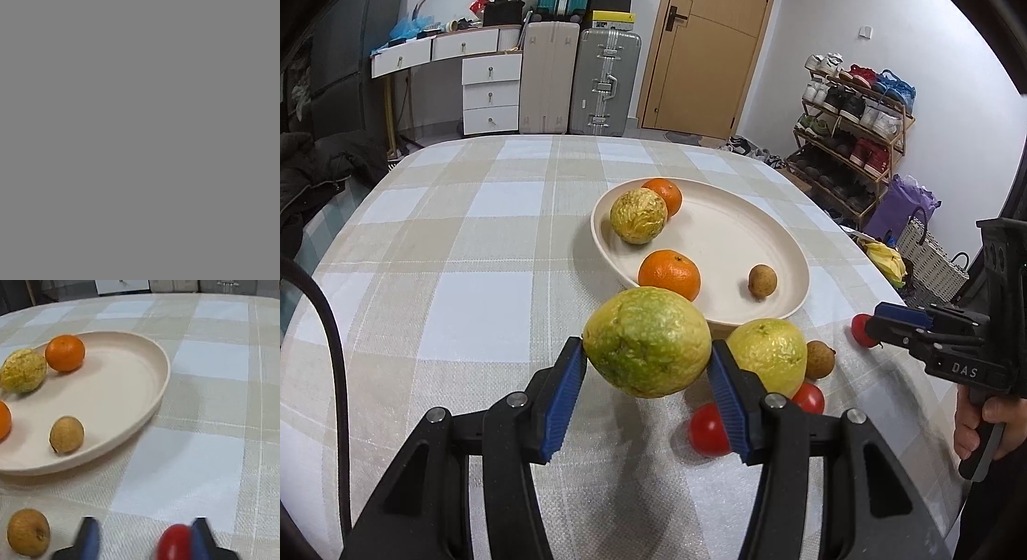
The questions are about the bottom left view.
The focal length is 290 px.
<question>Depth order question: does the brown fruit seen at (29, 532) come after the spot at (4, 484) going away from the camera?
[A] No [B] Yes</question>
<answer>[A] No</answer>
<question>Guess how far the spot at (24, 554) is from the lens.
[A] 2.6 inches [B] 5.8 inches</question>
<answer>[B] 5.8 inches</answer>
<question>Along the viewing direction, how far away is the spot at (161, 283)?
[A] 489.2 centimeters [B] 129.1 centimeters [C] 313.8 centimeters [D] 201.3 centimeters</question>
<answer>[D] 201.3 centimeters</answer>
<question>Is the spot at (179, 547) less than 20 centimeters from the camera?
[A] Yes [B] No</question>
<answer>[A] Yes</answer>
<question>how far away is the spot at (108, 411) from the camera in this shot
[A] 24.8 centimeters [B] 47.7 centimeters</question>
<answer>[A] 24.8 centimeters</answer>
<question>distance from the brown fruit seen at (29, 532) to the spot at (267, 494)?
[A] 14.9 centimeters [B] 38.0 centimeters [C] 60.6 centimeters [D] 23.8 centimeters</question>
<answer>[A] 14.9 centimeters</answer>
